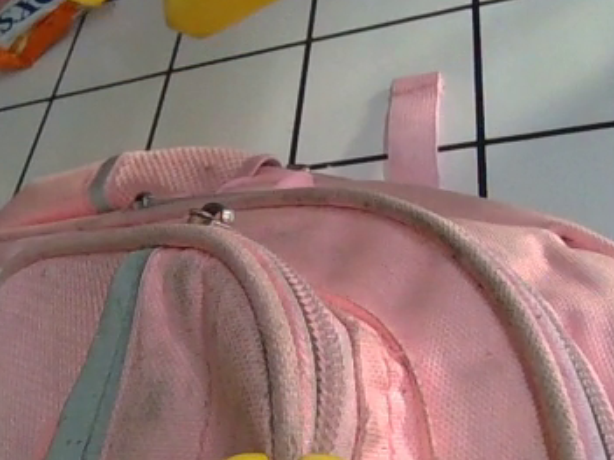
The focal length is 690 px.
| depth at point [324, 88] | 404 mm |
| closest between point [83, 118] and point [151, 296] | point [151, 296] |
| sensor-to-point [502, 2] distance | 390 mm |
